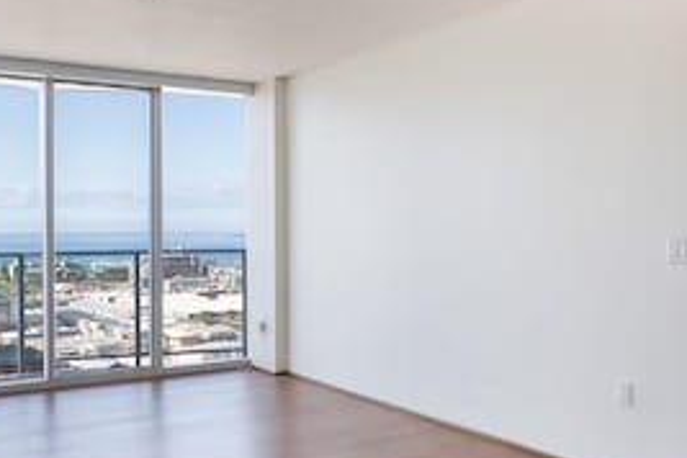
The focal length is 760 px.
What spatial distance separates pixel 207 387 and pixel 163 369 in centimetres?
57

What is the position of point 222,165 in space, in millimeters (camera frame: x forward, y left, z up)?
(6452, 1053, 542)

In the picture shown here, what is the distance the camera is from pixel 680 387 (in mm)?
3445

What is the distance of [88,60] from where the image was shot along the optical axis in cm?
541

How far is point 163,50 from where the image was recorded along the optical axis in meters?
5.11

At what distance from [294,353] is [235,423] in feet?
5.31

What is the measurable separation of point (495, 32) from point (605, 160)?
106 centimetres

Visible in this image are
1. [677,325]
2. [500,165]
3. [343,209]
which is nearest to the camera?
[677,325]

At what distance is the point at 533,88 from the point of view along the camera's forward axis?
4.10 meters

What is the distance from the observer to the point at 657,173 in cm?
352

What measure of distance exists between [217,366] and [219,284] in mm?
703

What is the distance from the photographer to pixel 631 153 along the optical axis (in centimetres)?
363

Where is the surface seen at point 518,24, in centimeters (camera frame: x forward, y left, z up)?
(419, -94, 112)

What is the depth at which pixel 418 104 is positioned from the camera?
490 centimetres

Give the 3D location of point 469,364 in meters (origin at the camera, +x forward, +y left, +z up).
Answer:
(4.51, -0.73, -0.79)

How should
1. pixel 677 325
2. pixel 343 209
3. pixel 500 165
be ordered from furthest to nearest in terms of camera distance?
1. pixel 343 209
2. pixel 500 165
3. pixel 677 325

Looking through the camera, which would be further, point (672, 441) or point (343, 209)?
point (343, 209)

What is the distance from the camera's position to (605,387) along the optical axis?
148 inches

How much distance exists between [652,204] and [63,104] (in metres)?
4.15

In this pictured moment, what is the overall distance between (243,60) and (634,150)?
9.58ft

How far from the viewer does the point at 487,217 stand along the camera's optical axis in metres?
4.39

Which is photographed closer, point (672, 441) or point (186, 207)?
point (672, 441)
